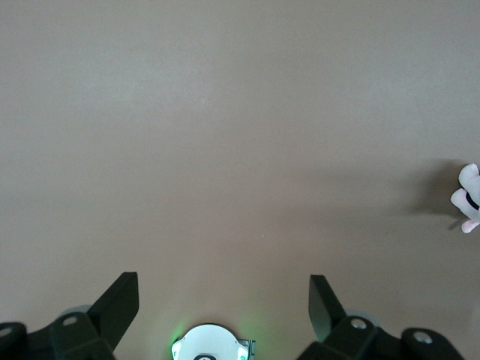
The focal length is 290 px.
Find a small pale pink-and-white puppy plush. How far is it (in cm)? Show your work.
Position in the image: (466, 198)
Opposite edges: (465, 166), (465, 232)
Span in pixels = 232 - 166 = 66 px
Physical span ≈ 13.2 cm
Distance = focal length * physical span / span in pixels = 290 * 13.2 / 66 = 58.0 cm
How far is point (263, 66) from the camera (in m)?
0.555
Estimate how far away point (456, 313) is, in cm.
64.5
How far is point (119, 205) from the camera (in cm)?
62.9
